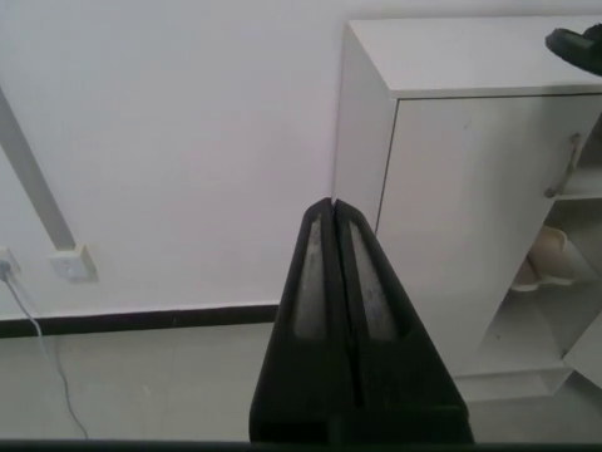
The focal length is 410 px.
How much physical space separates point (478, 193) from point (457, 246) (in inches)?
3.81

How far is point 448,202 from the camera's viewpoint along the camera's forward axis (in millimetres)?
546

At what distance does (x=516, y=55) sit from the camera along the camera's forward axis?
1.697 ft

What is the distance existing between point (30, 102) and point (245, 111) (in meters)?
0.36

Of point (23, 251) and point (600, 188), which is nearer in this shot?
point (600, 188)

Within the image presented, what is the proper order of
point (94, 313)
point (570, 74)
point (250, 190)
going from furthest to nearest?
point (94, 313)
point (250, 190)
point (570, 74)

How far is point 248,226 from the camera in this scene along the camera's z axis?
919 mm

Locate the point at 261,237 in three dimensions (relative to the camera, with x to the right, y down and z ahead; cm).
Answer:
(-9.0, 2.6, 94.2)

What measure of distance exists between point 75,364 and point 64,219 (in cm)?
42.3

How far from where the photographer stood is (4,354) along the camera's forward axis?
106.0cm

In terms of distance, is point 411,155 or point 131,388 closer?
point 411,155

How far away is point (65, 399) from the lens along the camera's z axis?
988mm

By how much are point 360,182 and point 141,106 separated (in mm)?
411

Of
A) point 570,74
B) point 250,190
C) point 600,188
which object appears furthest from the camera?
point 250,190

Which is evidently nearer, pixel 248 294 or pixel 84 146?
pixel 84 146

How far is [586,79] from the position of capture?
46.5cm

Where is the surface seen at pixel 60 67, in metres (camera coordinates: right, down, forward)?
(-0.392, -0.259, 0.670)

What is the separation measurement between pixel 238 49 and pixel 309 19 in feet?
0.40

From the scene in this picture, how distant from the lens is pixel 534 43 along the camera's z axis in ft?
1.84

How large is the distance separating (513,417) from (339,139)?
79.8cm

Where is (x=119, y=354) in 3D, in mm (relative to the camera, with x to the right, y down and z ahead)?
(-472, 334, 1064)

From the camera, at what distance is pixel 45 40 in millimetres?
643

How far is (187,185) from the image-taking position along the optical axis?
0.83 meters
